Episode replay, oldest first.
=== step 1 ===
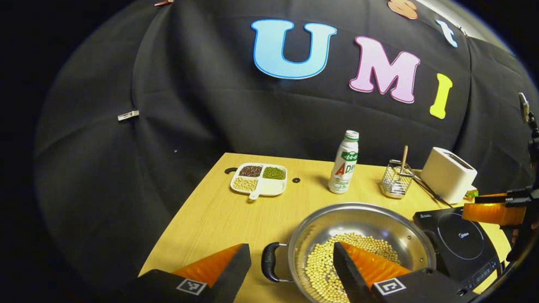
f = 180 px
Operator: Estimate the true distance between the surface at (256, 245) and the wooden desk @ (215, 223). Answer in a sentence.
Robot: I get 110 millimetres.
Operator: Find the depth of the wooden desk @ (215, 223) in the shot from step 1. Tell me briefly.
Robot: Estimated at 349 millimetres.
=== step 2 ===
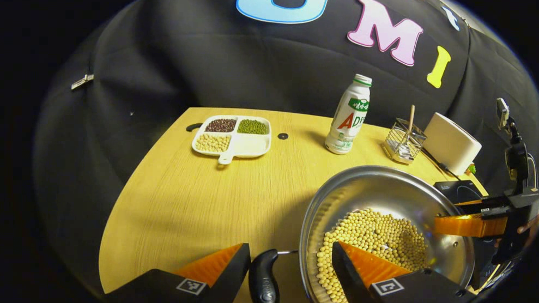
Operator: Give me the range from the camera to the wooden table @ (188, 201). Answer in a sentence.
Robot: The camera is 225 millimetres from the wooden table @ (188, 201).
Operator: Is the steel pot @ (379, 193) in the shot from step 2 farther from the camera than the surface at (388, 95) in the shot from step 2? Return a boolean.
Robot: False
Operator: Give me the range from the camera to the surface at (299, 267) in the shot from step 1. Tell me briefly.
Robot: Approximately 230 millimetres.
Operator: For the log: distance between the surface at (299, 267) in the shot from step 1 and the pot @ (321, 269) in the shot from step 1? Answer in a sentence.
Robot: That's roughly 45 millimetres.
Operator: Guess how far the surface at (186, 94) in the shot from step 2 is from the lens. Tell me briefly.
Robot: Somewhere near 476 millimetres.
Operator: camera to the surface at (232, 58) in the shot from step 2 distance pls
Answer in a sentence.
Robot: The depth is 445 millimetres.
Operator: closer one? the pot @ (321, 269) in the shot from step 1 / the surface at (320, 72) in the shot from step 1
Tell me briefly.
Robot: The pot @ (321, 269) in the shot from step 1, I think.
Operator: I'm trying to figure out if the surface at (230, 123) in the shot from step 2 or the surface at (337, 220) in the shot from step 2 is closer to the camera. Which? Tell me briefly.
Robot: The surface at (337, 220) in the shot from step 2.
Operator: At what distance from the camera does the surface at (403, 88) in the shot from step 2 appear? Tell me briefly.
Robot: Close to 566 millimetres.
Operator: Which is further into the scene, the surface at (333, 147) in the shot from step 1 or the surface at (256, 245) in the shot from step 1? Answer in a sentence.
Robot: My answer is the surface at (333, 147) in the shot from step 1.
